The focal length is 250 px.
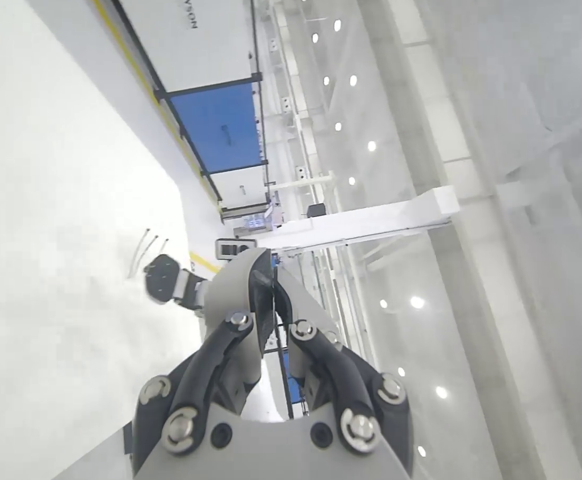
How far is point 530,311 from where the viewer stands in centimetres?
238.6

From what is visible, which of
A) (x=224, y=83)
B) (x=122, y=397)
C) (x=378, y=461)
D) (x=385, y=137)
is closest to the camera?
(x=378, y=461)

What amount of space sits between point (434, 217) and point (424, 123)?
1.152 metres

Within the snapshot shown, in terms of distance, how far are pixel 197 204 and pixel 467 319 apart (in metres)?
3.570

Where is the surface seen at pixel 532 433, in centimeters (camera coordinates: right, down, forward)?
(230.6, 181.6, 213.8)

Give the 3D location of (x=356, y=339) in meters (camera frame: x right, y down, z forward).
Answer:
(1.401, 2.140, 5.140)

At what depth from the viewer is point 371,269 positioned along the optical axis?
476.7cm

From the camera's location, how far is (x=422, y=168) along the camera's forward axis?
3464 millimetres

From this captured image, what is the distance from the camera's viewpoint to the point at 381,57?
372.4 centimetres

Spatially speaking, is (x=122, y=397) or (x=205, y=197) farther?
(x=205, y=197)

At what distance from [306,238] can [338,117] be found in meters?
2.779

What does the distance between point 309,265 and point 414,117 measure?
10.614ft

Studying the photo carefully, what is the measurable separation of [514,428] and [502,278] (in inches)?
62.91

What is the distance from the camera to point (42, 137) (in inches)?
11.41

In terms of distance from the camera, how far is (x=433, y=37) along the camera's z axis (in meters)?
3.117

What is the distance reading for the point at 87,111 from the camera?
1.285ft

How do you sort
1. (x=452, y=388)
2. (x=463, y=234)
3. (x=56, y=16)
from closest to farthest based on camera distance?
(x=56, y=16) → (x=463, y=234) → (x=452, y=388)

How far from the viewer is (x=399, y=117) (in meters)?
3.618

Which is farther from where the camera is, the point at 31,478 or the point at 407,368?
the point at 407,368

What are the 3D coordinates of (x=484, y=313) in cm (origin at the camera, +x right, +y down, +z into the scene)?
(211.3, 80.4, 272.4)

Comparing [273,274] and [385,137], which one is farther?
[385,137]

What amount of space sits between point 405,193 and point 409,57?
160.6 cm

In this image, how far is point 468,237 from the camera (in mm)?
2688
